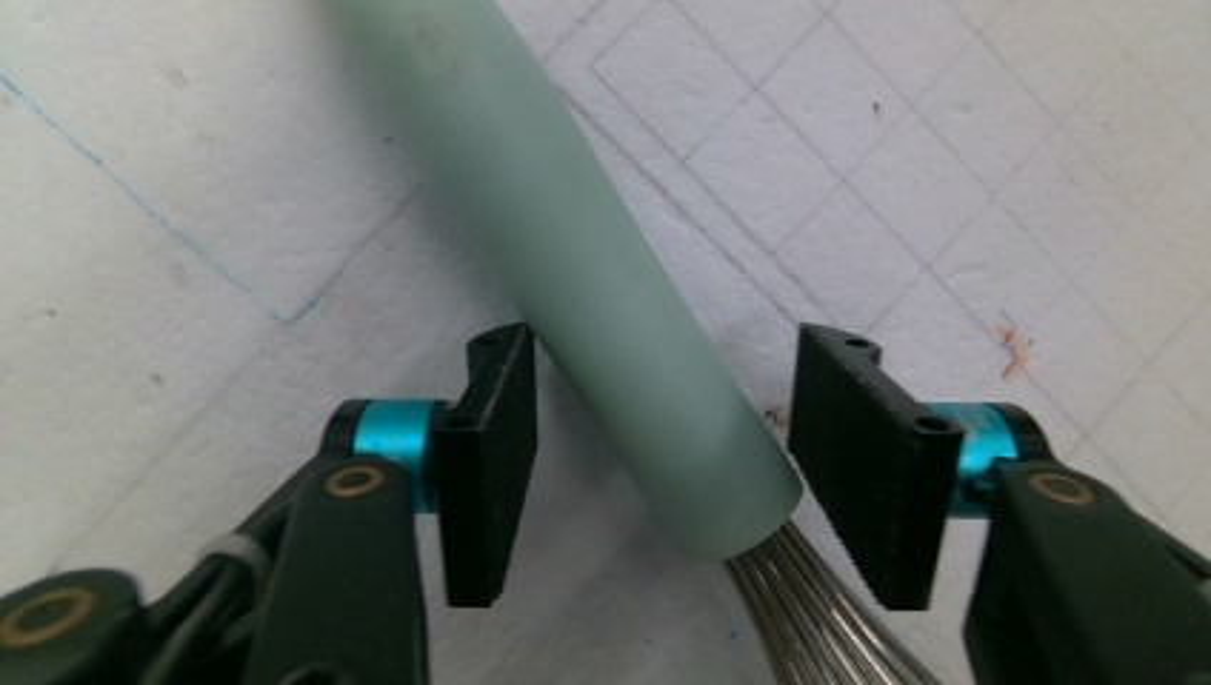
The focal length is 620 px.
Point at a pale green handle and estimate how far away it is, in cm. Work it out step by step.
Pixel: (509, 164)
Edge pixels: (511, 293), (632, 217)
Size in the image = √((632 - 511)² + (293 - 217)²) = 143 px
True size ≈ 2.0 cm
Distance = focal length · true size / size in the image = 620 · 2.0 / 143 = 8.7 cm
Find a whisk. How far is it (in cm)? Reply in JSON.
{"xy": [829, 646], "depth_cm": 9.1}
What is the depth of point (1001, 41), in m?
0.12
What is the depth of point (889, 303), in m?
0.12
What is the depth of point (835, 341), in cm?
8.5
